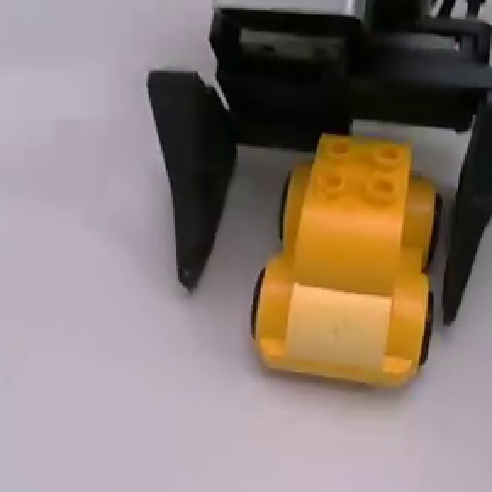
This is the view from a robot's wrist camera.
To pick up the assembled taxi, how wide is it across in mm? Answer in JSON. -> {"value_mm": 51}
Sanity check: how long is the assembled taxi really in mm? Answer in JSON. -> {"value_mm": 83}
From where this photo was taken, how far away is the assembled taxi in mm? Answer in JSON. -> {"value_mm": 206}
